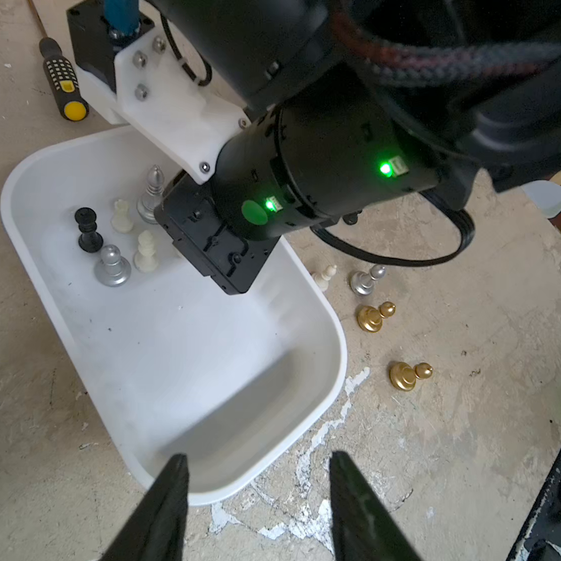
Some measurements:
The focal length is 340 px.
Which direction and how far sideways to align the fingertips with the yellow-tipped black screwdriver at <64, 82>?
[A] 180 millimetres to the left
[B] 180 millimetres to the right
[A]
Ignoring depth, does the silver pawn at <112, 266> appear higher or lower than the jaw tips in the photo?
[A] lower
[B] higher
[B]
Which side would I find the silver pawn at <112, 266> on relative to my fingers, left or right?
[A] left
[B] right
[A]
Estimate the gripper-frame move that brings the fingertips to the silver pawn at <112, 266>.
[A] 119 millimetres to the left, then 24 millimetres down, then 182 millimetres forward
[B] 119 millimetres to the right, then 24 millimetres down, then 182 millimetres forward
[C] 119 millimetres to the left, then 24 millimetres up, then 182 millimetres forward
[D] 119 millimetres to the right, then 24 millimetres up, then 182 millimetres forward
[A]
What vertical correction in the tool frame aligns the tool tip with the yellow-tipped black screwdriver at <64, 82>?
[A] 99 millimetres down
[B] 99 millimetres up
[B]
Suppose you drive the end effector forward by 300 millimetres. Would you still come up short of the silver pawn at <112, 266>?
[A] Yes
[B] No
[B]
